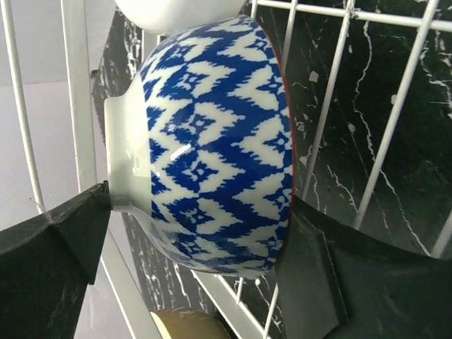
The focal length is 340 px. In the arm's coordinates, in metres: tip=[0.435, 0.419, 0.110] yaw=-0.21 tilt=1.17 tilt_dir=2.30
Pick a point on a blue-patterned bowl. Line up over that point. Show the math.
Blue-patterned bowl: at (200, 137)
Where the gripper would land: (328, 162)
Error right in the picture ≈ 0.037 m (as if seen from straight overhead; perspective puts the point's pixel left of the landing spot)
Error up in the picture ≈ 0.036 m
Picture right, in the arm's axes = (cos(yaw), sin(yaw)) = (cos(-0.21), sin(-0.21)) = (0.978, -0.208)
Picture up, in the arm's axes = (-sin(yaw), cos(yaw)) = (0.208, 0.978)
Move = error right × picture right + error up × picture up = 0.037 × (0.978, -0.208) + 0.036 × (0.208, 0.978) = (0.044, 0.028) m
Target = tip + move = (0.435, 0.419) + (0.044, 0.028) = (0.479, 0.447) m
Distance to move = √(0.044² + 0.028²) = 0.052 m
Lined up before moving (within 0.02 m)? 0.052 ≥ 0.02, so no
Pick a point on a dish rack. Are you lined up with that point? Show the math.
Dish rack: at (225, 297)
Where the gripper would land: (328, 162)
Error right in the picture ≈ -0.023 m
Error up in the picture ≈ -0.087 m
Picture right, in the arm's axes = (cos(yaw), sin(yaw)) = (cos(-0.21), sin(-0.21)) = (0.978, -0.208)
Picture up, in the arm's axes = (-sin(yaw), cos(yaw)) = (0.208, 0.978)
Move = error right × picture right + error up × picture up = -0.023 × (0.978, -0.208) + (-0.087) × (0.208, 0.978) = (-0.041, -0.080) m
Target = tip + move = (0.435, 0.419) + (-0.041, -0.080) = (0.394, 0.339) m
Distance to move = √((-0.041)² + (-0.080)²) = 0.090 m
Lined up (within 0.02 m)? 0.090 ≥ 0.02, so no
